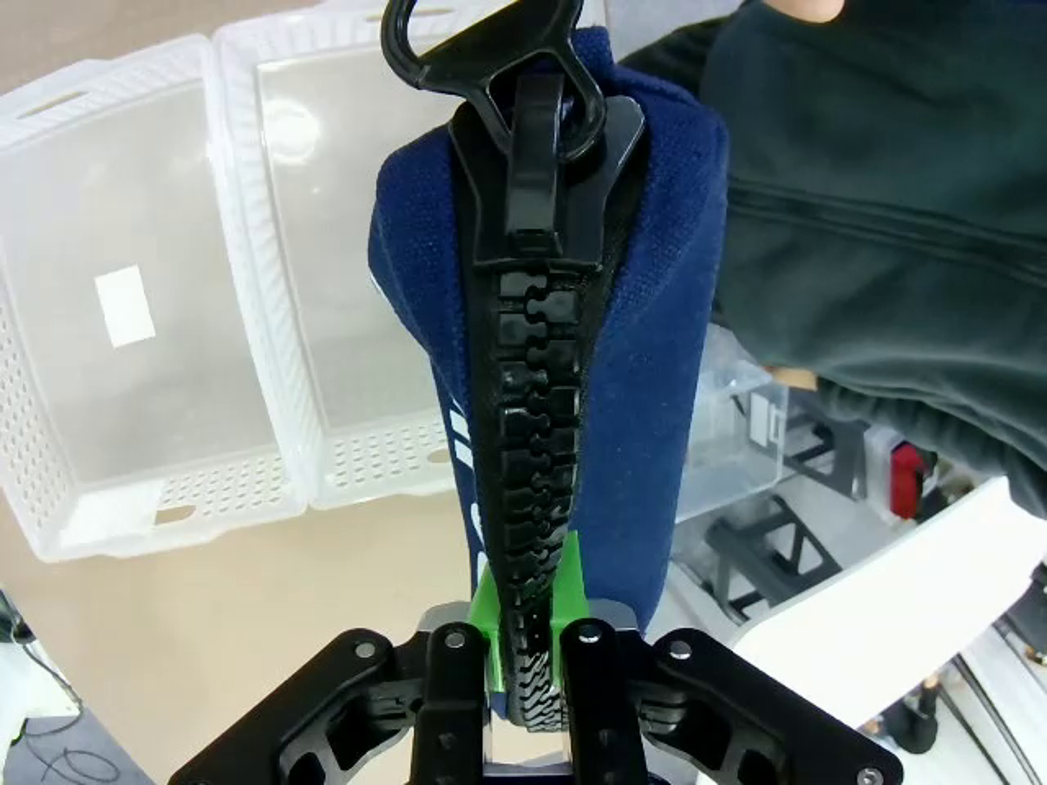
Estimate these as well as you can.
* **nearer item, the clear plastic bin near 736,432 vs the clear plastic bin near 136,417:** The clear plastic bin near 136,417.
